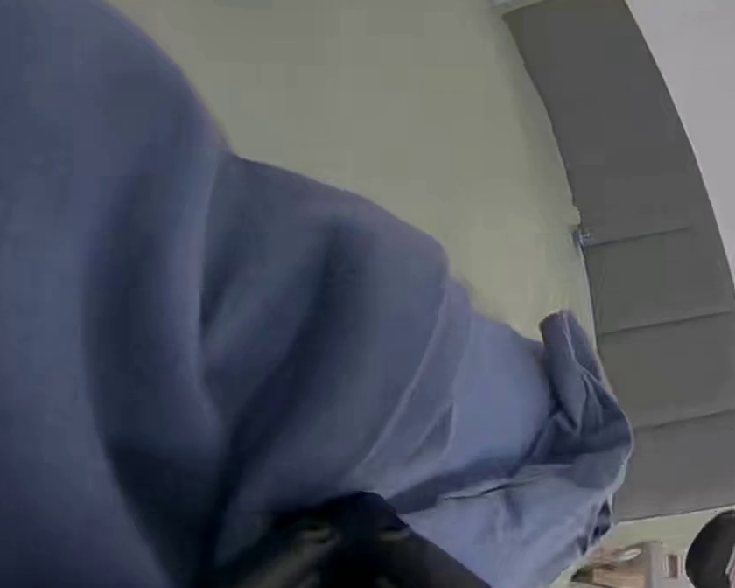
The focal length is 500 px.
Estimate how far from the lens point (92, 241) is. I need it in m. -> Approximately 0.077 metres.
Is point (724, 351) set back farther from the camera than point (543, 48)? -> Nope.
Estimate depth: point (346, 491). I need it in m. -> Approximately 0.100 metres.
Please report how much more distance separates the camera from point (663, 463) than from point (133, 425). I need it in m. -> Approximately 0.615 metres.
